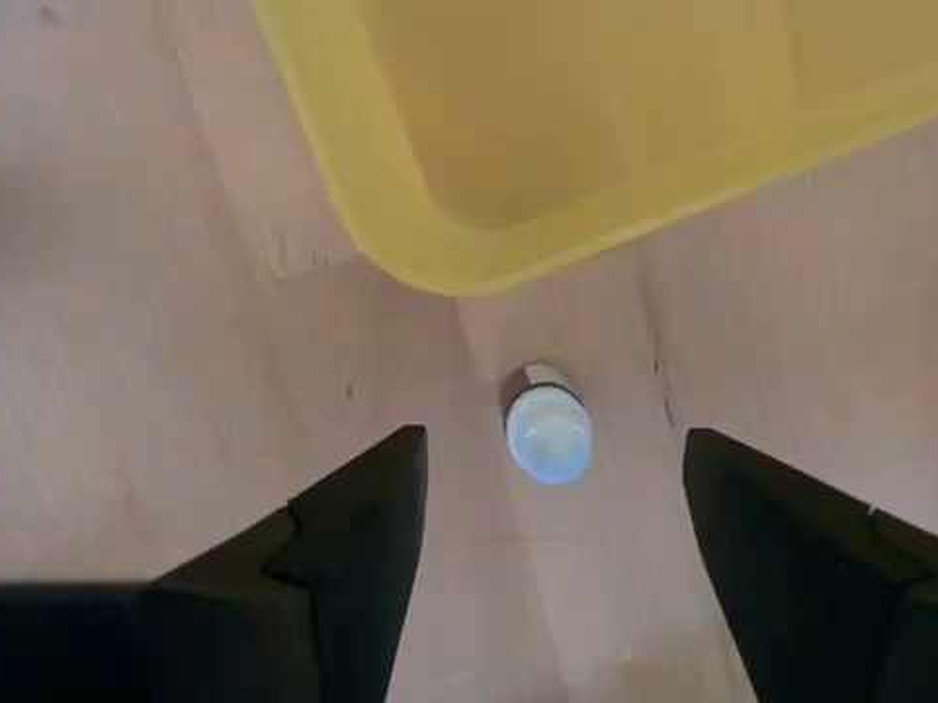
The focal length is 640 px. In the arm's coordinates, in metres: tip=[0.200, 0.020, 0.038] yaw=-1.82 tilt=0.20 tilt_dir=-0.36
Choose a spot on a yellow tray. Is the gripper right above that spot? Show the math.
Yellow tray: pixel (530, 125)
Spot straight below the gripper: (555, 431)
Gap right in the picture: about -0.003 m
Gap up in the picture: about 0.063 m
Picture right, in the arm's axes = (cos(yaw), sin(yaw)) = (cos(-1.82), sin(-1.82)) = (-0.247, -0.969)
Picture up, in the arm's axes = (-sin(yaw), cos(yaw)) = (0.969, -0.247)
Move = gap right * picture right + gap up * picture up = -0.003 * (-0.247, -0.969) + 0.063 * (0.969, -0.247) = (0.062, -0.013) m
Goal = tip + move = (0.200, 0.020) + (0.062, -0.013) = (0.262, 0.007) m
Length of the move = sqrt(0.062^2 + (-0.013)^2) = 0.063 m
Lined up (within 0.02 m)? 0.063 >= 0.02, so no
